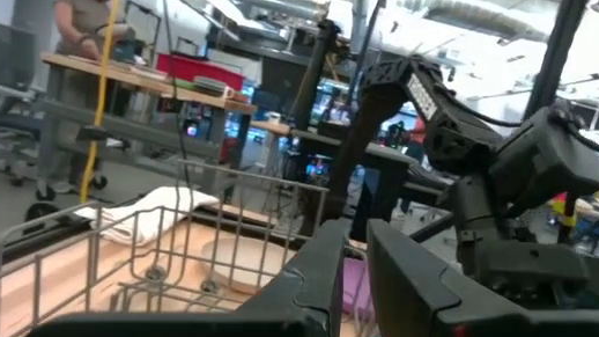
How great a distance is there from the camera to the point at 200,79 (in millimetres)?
2366

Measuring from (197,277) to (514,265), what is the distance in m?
0.449

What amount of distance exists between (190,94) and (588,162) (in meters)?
2.239

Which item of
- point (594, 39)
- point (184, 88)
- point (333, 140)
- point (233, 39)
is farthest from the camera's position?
point (233, 39)

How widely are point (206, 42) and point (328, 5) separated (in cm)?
199.6

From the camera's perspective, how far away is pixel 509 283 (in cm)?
26.0

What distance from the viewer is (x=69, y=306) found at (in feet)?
1.475

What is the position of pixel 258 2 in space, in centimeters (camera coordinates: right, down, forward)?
(-58.1, -237.3, 543.8)

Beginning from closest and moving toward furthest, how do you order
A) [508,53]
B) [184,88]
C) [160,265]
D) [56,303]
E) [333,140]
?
1. [56,303]
2. [160,265]
3. [333,140]
4. [184,88]
5. [508,53]

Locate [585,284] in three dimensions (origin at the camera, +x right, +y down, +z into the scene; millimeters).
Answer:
(200, 81, 248)

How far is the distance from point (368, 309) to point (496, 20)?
14.873 feet

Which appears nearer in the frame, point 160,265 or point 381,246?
point 381,246

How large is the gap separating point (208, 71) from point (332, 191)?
6.508 ft

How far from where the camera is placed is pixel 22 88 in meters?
2.862

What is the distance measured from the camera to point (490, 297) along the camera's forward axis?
61 mm

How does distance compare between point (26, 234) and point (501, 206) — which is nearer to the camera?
point (501, 206)

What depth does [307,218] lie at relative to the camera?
78.1 centimetres

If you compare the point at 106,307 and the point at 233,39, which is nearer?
the point at 106,307

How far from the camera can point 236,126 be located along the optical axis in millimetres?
3030

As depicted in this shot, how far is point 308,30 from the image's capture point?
557.3 cm

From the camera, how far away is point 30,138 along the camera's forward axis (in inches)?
116.19

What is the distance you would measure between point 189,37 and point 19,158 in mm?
3372

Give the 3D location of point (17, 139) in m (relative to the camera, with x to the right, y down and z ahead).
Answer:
(-2.123, -0.218, 2.932)
